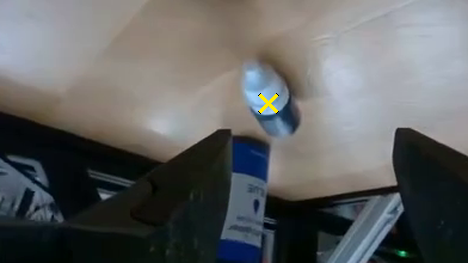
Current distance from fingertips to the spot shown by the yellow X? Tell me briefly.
Straight-line range from the fingertips to the spot shown by the yellow X: 48 millimeters.
